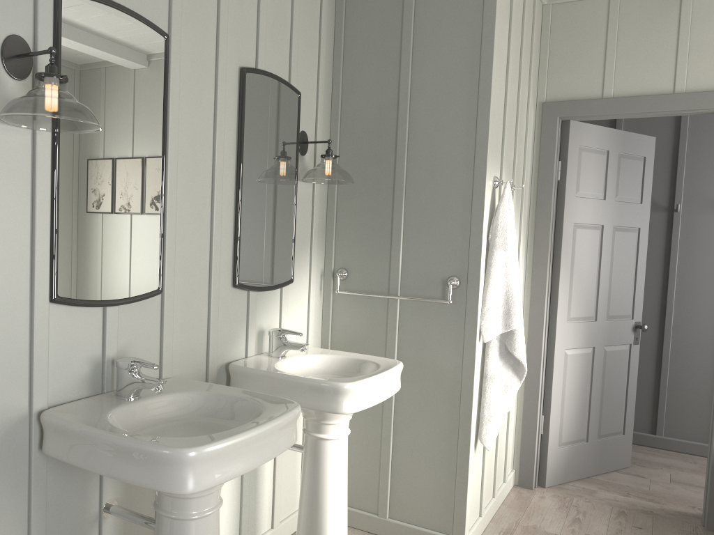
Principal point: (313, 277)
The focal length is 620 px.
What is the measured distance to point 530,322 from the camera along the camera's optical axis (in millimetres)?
3503

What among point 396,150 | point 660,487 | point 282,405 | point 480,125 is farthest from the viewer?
point 660,487

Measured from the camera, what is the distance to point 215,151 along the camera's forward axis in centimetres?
221

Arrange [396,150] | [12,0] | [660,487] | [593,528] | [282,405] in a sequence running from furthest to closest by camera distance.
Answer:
[660,487] > [593,528] > [396,150] > [282,405] > [12,0]

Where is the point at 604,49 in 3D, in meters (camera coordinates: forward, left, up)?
(3.29, -1.55, 1.22)

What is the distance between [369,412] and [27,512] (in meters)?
1.63

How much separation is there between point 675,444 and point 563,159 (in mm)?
2309

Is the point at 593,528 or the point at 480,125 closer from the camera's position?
the point at 480,125

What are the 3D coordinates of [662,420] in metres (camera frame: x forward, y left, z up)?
(4.35, -2.46, -1.01)

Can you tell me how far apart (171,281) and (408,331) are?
1.20m

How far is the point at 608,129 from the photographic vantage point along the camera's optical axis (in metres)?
3.59

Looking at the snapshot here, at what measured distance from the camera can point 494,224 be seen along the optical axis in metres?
2.70

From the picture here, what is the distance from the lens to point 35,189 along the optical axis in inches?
62.9

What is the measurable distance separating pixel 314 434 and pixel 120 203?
1135 millimetres

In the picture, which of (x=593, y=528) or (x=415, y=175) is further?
(x=593, y=528)

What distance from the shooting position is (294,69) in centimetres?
262

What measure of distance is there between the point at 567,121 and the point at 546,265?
81 centimetres

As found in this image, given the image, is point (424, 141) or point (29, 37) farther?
point (424, 141)

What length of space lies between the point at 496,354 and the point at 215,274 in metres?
1.33

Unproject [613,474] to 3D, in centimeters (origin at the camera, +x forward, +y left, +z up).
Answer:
(382, -186, -123)

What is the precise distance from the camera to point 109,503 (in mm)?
1886

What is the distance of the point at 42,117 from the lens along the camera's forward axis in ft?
5.12

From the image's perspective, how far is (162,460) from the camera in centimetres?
141
